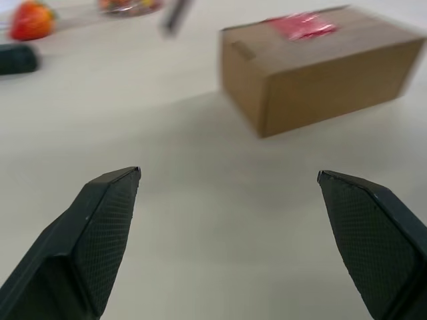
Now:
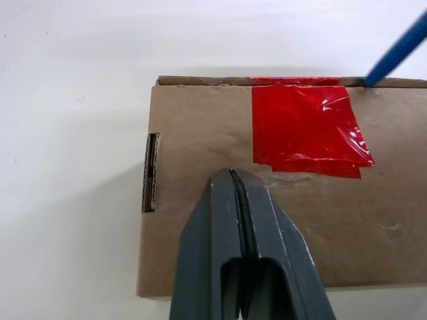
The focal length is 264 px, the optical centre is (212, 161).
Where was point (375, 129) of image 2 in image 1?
[385, 46]
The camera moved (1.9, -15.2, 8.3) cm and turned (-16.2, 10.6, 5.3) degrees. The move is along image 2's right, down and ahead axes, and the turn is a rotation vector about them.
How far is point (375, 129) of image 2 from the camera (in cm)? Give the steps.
Same point in image 1: (385, 46)
Lens distortion: small
Without the rotation = (385, 46) rotated by (16.2, -10.6, -5.3) degrees = (331, -55)
Shift in y = -55 - 129 = -184 px
Pixels from centre = -55 - 161 = -216 px
Depth = (focal length · move down - pixels from centre · move ahead) / shift = (264 · (-15.2) - (-216) · 8.3) / (-184) = (-4012.8 - (-1792.8)) / (-184) = -2220 / (-184) = 12.1 cm
